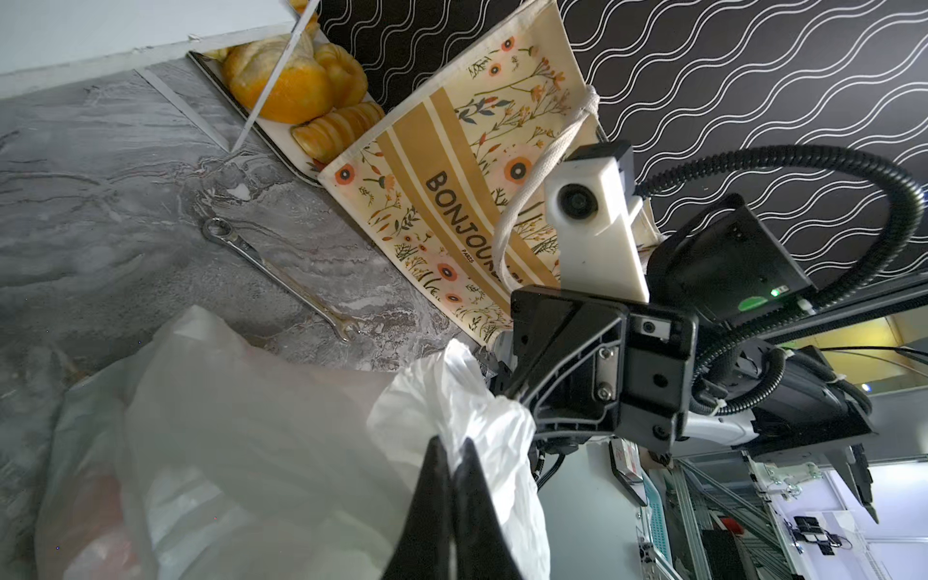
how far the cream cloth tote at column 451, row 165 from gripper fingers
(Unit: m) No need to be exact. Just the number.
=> 0.31
